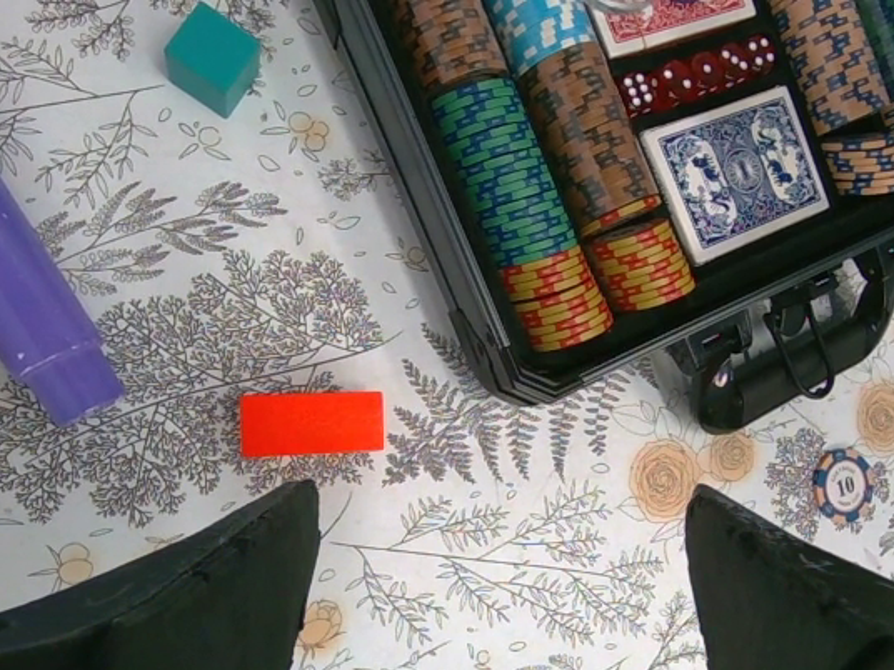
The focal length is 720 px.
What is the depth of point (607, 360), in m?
0.287
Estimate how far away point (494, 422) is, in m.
0.322
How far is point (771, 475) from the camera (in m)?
0.374
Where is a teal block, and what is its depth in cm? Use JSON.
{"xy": [212, 55], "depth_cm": 26.3}
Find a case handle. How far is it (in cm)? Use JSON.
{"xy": [798, 342], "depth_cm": 36.7}
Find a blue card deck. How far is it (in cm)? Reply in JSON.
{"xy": [731, 172], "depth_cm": 33.9}
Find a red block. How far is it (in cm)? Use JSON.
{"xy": [312, 425], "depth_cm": 28.0}
